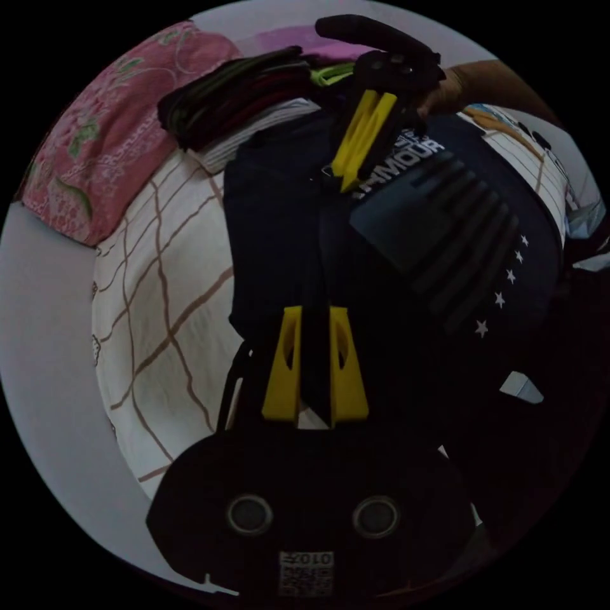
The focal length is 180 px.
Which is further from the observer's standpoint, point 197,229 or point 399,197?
point 197,229

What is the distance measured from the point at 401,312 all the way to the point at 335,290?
77 mm

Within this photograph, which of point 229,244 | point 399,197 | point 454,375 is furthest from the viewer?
point 229,244

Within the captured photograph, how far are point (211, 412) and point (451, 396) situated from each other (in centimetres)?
32.2

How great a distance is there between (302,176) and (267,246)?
0.138m

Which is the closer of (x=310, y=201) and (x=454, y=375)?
(x=454, y=375)

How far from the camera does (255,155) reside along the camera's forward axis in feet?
0.900

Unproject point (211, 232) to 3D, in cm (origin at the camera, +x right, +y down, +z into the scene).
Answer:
(-17.2, -14.3, 27.7)

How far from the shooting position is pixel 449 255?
0.173 metres

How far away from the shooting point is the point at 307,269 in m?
0.209

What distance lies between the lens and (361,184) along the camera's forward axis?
210mm

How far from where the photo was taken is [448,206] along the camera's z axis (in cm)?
18.2

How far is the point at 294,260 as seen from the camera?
0.215 meters

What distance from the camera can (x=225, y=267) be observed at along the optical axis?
0.828ft

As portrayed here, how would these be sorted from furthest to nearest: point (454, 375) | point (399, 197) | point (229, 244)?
point (229, 244), point (399, 197), point (454, 375)

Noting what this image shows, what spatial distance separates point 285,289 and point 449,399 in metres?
0.238

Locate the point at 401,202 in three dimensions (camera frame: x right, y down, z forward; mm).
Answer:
(129, -149, 196)

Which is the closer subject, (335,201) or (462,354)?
(462,354)

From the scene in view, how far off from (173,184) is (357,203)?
58.0 cm

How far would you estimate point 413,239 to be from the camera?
0.611 feet

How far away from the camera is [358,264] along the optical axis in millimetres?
196

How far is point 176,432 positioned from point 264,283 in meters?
0.317

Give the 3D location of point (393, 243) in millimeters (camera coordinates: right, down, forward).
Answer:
(104, -82, 191)
